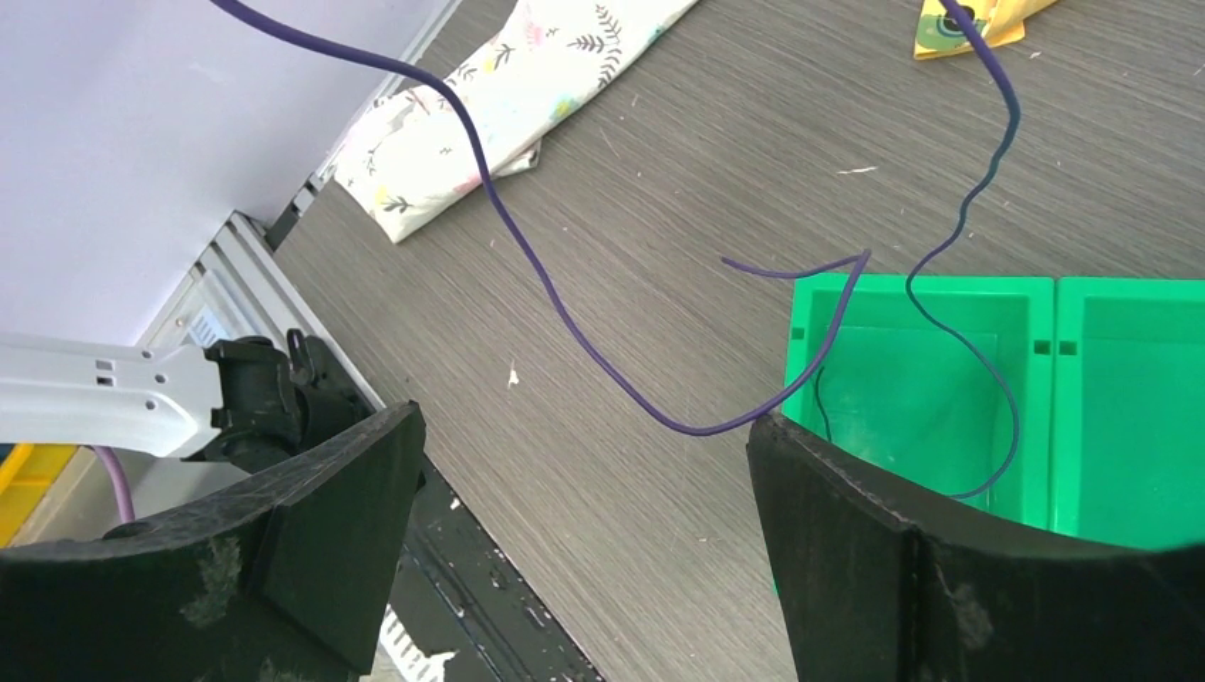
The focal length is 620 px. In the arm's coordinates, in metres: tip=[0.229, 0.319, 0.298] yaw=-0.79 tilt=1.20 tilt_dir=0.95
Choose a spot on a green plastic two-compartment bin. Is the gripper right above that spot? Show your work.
Green plastic two-compartment bin: pixel (1101, 482)
Going straight down, the gripper lands at: (761, 490)
Error right in the picture ≈ 0.181 m
Error up in the picture ≈ -0.001 m
Picture right, in the arm's axes = (cos(yaw), sin(yaw)) = (cos(-0.79), sin(-0.79)) = (0.704, -0.710)
Picture up, in the arm's axes = (-sin(yaw), cos(yaw)) = (0.710, 0.704)
Move = error right * picture right + error up * picture up = 0.181 * (0.704, -0.710) + (-0.001) * (0.710, 0.704) = (0.127, -0.129) m
Target = tip + move = (0.229, 0.319) + (0.127, -0.129) = (0.356, 0.190) m
Distance to move = sqrt(0.127^2 + (-0.129)^2) = 0.181 m
Lined up (within 0.02 m)? 0.181 >= 0.02, so no
